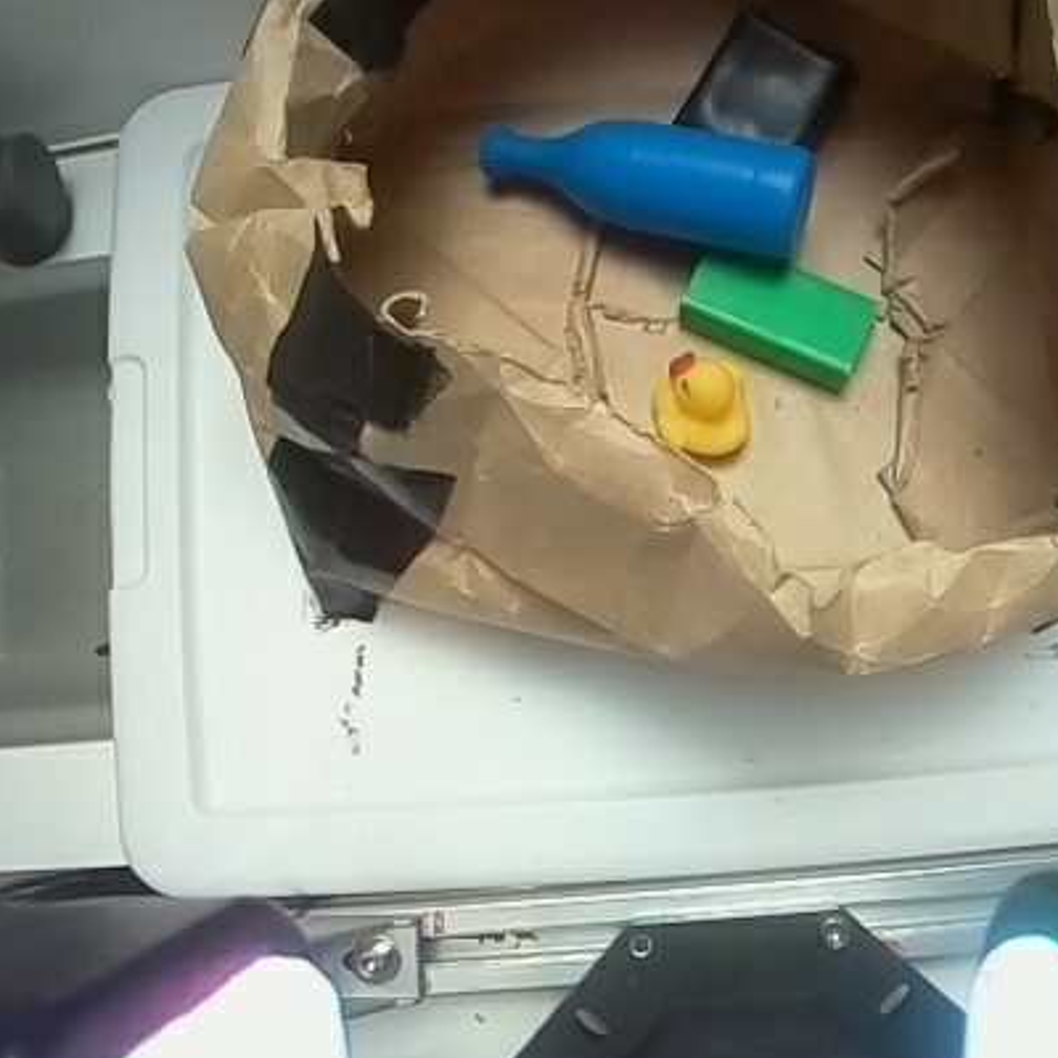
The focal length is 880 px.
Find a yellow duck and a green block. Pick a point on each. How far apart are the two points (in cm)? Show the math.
Yellow duck: pixel (702, 413), depth: about 28.1 cm
Green block: pixel (794, 321), depth: about 28.8 cm
Difference in the image plane: about 4.6 cm
Depth difference = 28.8 - 28.1 = 0.7 cm
Total distance = sqrt(difference in the image plane^2 + depth difference^2) = sqrt(4.6^2 + 0.7^2) = 4.7 cm
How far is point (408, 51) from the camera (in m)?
0.266
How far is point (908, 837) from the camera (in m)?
0.284
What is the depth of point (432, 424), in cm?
18.7
